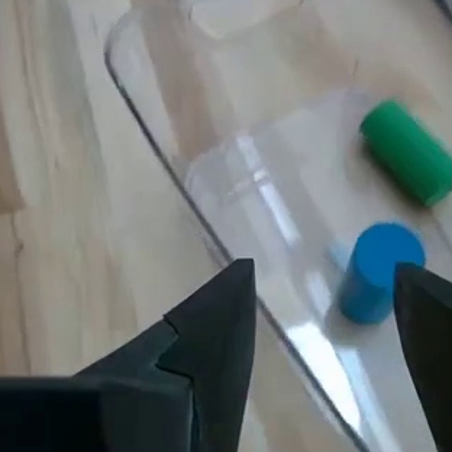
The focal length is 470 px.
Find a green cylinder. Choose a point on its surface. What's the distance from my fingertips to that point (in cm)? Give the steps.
Where the fingertips would meet: at (334, 278), depth ≈ 10.9 cm
Green cylinder: at (426, 170), depth ≈ 25.9 cm
Forward = object depth − fingertip depth = 25.9 − 10.9 = 15.0 cm
Right of the fingertips ≈ 6.6 cm
Down from the fingertips ≈ -3.4 cm
Distance = √(forward² + right² + down²) = √(15.0² + 6.6² + (-3.4)²) = 16.7 cm
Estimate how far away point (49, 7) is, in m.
0.35
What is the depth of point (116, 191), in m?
0.28
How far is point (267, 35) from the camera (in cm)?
34.4
